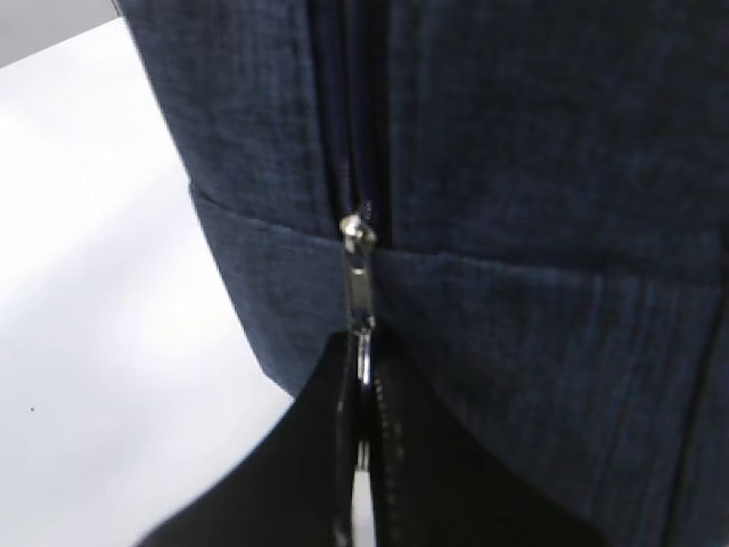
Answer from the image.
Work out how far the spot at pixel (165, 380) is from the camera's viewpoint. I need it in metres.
0.207 m.
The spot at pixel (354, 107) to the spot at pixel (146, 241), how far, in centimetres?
22.7 cm.
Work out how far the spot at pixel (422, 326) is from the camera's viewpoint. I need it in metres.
0.109 m.
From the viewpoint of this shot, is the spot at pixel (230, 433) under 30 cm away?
Yes.
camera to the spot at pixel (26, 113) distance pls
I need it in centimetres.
47.6 cm.
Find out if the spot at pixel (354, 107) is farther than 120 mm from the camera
No.
